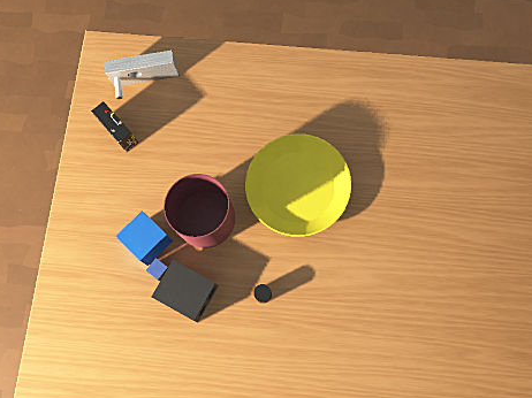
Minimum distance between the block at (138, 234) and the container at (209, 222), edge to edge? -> 1.4 cm
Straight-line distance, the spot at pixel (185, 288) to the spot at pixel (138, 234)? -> 10.8 cm
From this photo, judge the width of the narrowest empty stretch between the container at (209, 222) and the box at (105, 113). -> 12.4 cm
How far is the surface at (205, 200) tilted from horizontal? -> 0°
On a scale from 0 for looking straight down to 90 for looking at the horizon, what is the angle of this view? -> 13°
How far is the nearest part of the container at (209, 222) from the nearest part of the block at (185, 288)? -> 3.4 cm
